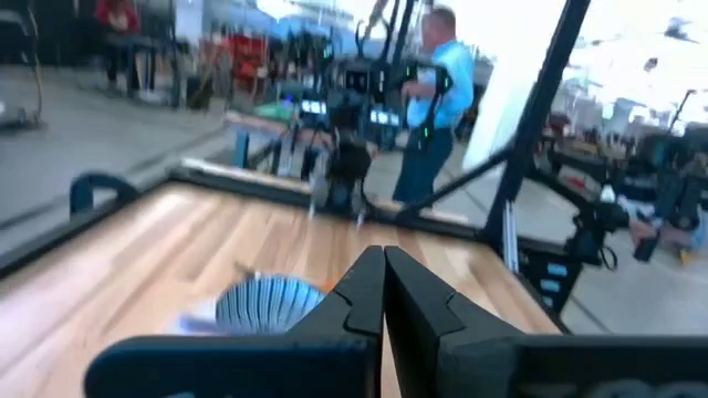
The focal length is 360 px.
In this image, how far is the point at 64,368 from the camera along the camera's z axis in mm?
310

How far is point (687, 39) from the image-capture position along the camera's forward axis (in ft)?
9.828

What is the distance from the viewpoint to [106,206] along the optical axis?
1.858 ft

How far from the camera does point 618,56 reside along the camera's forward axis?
320.1 cm

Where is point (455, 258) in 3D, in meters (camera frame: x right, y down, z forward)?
(0.196, 0.110, 0.714)

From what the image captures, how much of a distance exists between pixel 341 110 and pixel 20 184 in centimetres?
272.4

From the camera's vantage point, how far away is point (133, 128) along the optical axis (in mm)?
3871

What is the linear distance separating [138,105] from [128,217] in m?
5.138

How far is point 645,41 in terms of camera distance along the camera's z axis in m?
3.104

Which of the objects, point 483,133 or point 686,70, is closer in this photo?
point 686,70

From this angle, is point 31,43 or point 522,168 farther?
point 31,43

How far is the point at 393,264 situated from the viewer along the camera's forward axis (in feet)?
0.295

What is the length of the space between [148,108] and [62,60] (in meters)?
1.014

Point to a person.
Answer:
(457,82)

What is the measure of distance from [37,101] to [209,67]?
1.863m

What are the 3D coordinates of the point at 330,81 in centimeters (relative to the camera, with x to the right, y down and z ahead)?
(-4.6, -20.8, 61.3)

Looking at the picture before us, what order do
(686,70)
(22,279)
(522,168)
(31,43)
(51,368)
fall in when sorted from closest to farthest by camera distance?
(51,368) < (22,279) < (522,168) < (686,70) < (31,43)

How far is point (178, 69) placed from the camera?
168.63 inches
